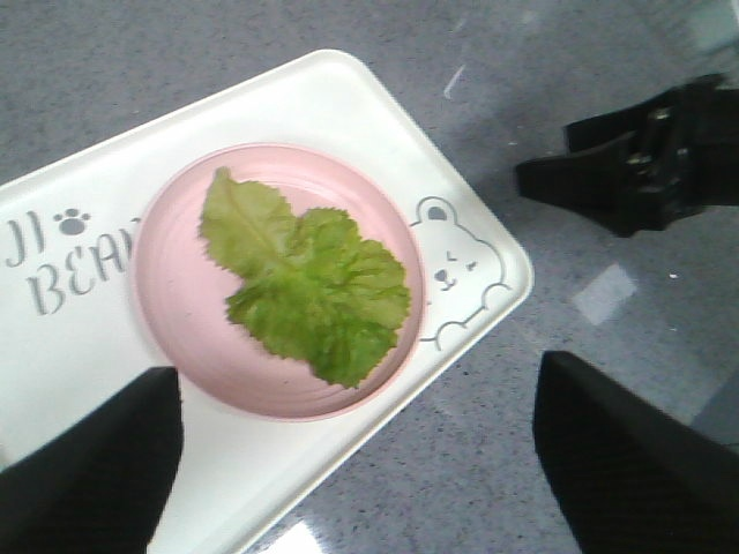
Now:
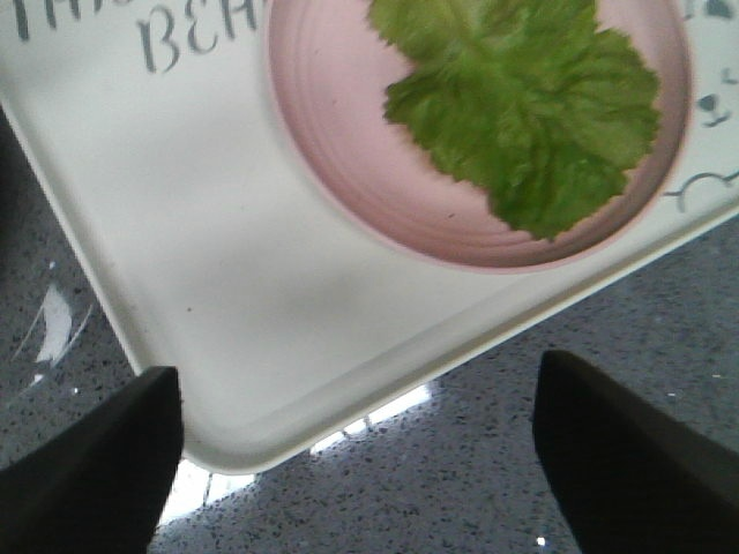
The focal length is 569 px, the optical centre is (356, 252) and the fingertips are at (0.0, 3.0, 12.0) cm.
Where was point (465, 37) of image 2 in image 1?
[276, 257]
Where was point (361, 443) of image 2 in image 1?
out of view
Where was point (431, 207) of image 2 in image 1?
[270, 379]
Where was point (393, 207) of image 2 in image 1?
[241, 385]
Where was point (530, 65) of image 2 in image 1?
[322, 269]
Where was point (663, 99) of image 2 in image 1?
[409, 280]
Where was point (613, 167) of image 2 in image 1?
[387, 329]
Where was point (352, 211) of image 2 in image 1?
[210, 394]
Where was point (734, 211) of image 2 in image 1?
[472, 342]
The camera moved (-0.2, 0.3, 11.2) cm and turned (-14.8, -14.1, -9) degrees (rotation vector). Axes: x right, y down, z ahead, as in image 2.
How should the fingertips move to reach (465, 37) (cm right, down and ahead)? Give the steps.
Same point in image 1: (276, 257)
Lens distortion: small
With the camera's turn undone = (276, 257) rotated by (14.8, 14.1, 9) degrees = (429, 105)
Parallax in y = 105 - 37 = 68 px
Pixels from centre = 105 - 252 = -147 px
Depth = (focal length * move down - pixels from centre * move ahead) / parallax = (569 * 0.3 - (-147) * 11.2) / 68 = (170.7 - (-1646.4)) / 68 = 1817.1 / 68 = 26.7 cm
Right of the camera = (x - centre x) * depth / focal length = (465 - 356) * 26.7 / 569 = 5.1 cm
Down from the camera = (y - centre y) * depth / focal length = (37 - 252) * 26.7 / 569 = -10.1 cm
From the fingertips = (right, down, depth) - fingertips = (5.1, -10.1, 26.7) - (0.0, 3.0, 12.0) = (5.1, -13.1, 14.7) cm
Would the fingertips close on that exact spot? no
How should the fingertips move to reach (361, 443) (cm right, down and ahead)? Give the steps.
Same point in image 1: out of view, so can't triangulate
Estimated depth: about 25.4 cm
Right of the camera = (x - centre x) * depth / focal length = (361 - 356) * 25.4 / 569 = 0.2 cm
Down from the camera = (y - centre y) * depth / focal length = (443 - 252) * 25.4 / 569 = 8.5 cm
From the fingertips = (right, down, depth) - fingertips = (0.2, 8.5, 25.4) - (0.0, 3.0, 12.0) = (0.2, 5.5, 13.4) cm
Would the fingertips close on that exact spot? no
